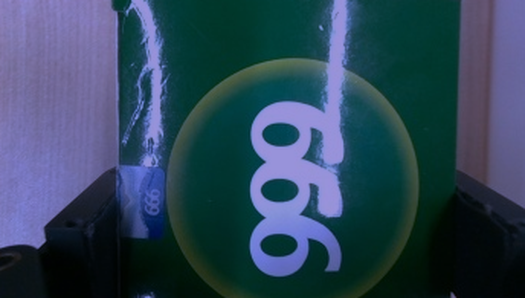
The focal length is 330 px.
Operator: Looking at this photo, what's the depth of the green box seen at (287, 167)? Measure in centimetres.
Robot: About 7.6 cm.
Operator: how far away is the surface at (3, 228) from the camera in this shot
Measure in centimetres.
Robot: About 13.3 cm.
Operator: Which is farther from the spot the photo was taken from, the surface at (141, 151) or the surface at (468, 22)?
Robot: The surface at (468, 22).
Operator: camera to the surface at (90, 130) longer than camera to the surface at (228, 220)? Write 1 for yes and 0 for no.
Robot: 1
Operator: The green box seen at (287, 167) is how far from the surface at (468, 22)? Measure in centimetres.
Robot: About 14.1 cm.
